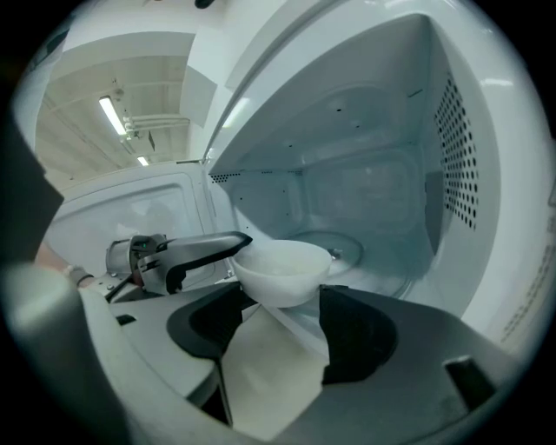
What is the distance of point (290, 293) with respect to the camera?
8.3 cm

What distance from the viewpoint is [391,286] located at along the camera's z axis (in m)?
0.114

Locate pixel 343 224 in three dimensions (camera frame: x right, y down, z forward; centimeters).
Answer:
(16.1, 1.2, 30.4)

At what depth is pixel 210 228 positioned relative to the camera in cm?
22.4

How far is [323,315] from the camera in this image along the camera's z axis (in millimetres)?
79

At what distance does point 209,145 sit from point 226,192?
91 millimetres

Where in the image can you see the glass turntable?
(352, 248)

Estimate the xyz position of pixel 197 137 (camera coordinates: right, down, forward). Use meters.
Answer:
(-0.929, -0.945, 1.222)

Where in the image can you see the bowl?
(282, 270)

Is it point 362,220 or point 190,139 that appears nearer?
point 362,220

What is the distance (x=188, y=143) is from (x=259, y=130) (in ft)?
9.710

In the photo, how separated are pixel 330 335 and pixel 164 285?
0.458 feet

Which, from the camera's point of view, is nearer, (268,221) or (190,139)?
(268,221)

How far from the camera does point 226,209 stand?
234mm

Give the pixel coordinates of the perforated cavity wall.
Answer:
[456,149]

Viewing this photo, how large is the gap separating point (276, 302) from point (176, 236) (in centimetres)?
20.2

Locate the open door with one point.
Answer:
(143,204)

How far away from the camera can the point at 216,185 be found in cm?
21.9

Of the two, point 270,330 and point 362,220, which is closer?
point 270,330

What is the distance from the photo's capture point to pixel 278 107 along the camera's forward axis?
0.070 metres

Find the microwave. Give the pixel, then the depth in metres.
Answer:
[373,166], 0.221 metres

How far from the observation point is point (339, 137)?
183 millimetres
